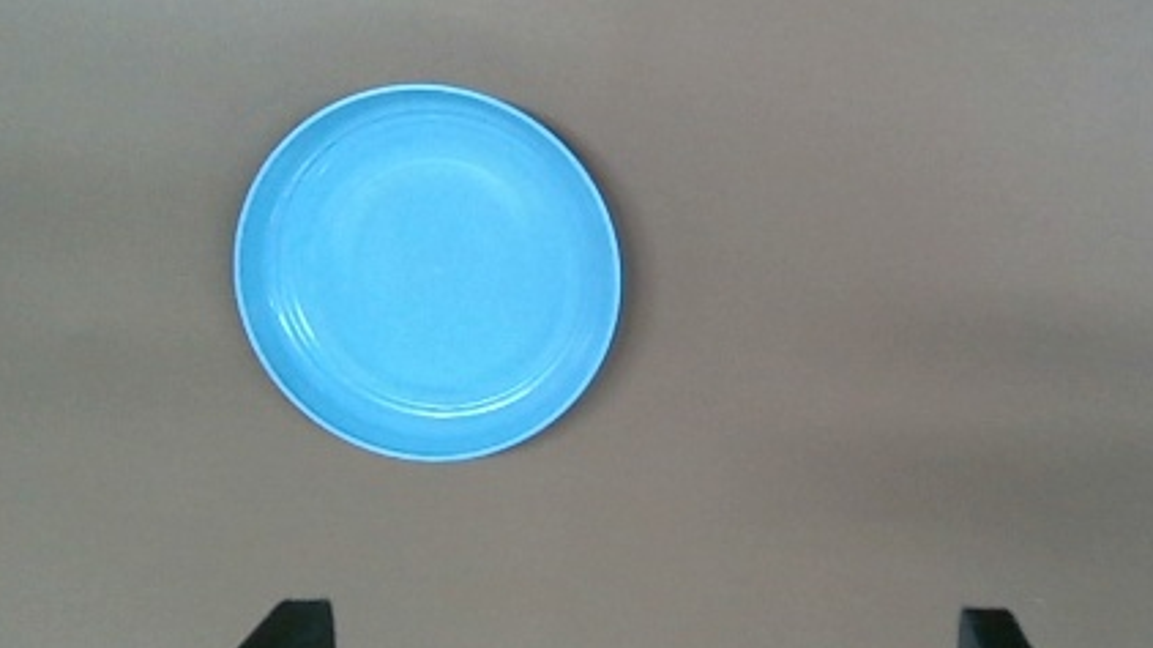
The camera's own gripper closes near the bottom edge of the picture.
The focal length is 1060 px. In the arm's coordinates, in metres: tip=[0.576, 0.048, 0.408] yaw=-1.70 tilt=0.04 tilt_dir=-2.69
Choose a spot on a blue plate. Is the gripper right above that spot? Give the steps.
Blue plate: pixel (424, 250)
Spot straight below the gripper: (680, 239)
Offset right in the image ≈ -0.136 m
Offset up in the image ≈ -0.002 m
Image right, in the arm's axes = (cos(yaw), sin(yaw)) = (cos(-1.70), sin(-1.70)) = (-0.129, -0.992)
Image up, in the arm's axes = (-sin(yaw), cos(yaw)) = (0.992, -0.129)
Move = offset right * image right + offset up * image up = -0.136 * (-0.129, -0.992) + (-0.002) * (0.992, -0.129) = (0.016, 0.135) m
New position = tip + move = (0.576, 0.048) + (0.016, 0.135) = (0.592, 0.183) m
Distance to move = sqrt(0.016^2 + 0.135^2) = 0.136 m
Lined up (within 0.02 m)? 0.136 >= 0.02, so no
